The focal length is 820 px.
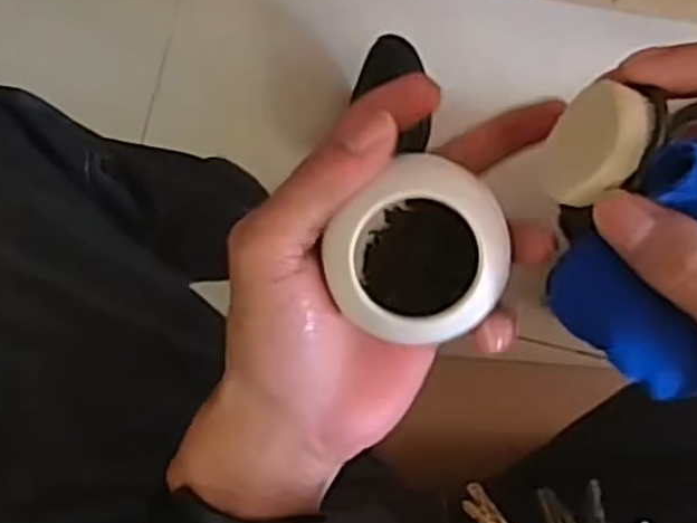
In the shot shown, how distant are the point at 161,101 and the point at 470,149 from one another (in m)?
0.71

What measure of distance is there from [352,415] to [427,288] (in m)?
0.05

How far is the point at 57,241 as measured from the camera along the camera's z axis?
1.533 ft

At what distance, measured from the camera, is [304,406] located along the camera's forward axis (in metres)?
0.29

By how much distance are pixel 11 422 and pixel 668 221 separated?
351 millimetres

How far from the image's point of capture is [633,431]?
18.02 inches

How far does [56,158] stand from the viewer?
1.696ft

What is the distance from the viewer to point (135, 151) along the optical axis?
0.62m

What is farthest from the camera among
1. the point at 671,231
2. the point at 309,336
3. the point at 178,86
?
the point at 178,86

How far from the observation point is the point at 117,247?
1.632 feet

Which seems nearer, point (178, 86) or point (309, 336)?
point (309, 336)

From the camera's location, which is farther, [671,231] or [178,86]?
[178,86]

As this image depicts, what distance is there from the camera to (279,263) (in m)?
0.27

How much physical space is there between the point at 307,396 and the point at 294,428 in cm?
1.4

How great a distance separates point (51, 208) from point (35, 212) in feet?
0.04

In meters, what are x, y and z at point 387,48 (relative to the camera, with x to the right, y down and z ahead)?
(0.039, -0.232, 0.904)

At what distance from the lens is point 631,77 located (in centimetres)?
26.4

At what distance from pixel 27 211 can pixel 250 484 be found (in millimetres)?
259

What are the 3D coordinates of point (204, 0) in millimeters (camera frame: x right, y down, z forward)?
(-173, -311, 960)

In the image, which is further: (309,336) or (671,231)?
(309,336)

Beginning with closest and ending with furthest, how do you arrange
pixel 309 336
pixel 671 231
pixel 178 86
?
pixel 671 231, pixel 309 336, pixel 178 86

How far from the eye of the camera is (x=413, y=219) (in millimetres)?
306

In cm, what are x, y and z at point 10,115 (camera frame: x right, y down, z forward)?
(-22.1, -9.5, 51.2)
